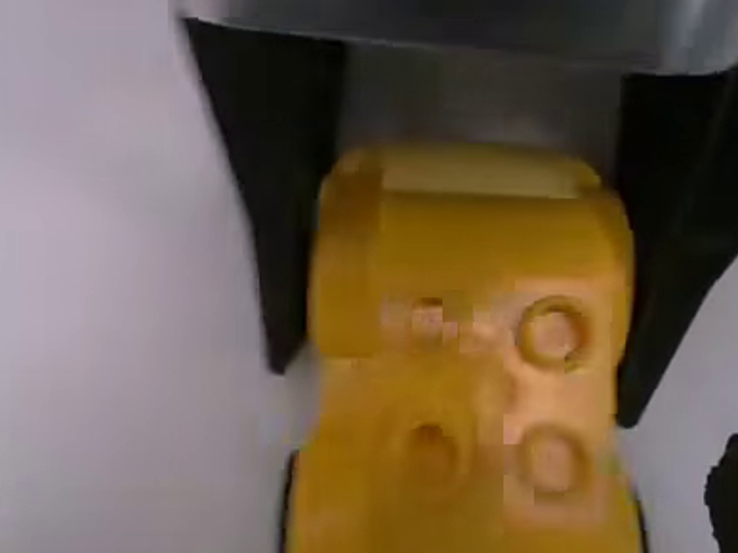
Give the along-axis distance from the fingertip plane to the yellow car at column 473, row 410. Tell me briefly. Something like 0.023 m.
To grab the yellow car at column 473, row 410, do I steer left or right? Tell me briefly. I'd say right.
